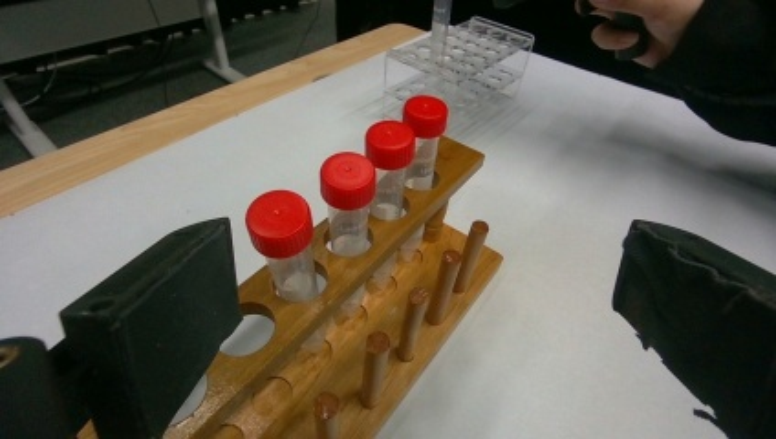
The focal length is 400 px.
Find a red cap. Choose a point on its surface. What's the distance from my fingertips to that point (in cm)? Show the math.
Where the fingertips would meet: pixel (421, 246), depth ≈ 11.4 cm
Red cap: pixel (279, 216), depth ≈ 12.6 cm
Ahead = object depth - fingertip depth = 12.6 - 11.4 = 1.2 cm
Right of the fingertips ≈ -4.4 cm
Down from the fingertips ≈ -0.8 cm
Distance = √(ahead² + right² + down²) = √(1.2² + (-4.4)² + (-0.8)²) = 4.6 cm
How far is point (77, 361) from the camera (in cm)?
5.6
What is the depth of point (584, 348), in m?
0.25
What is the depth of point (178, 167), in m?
0.34
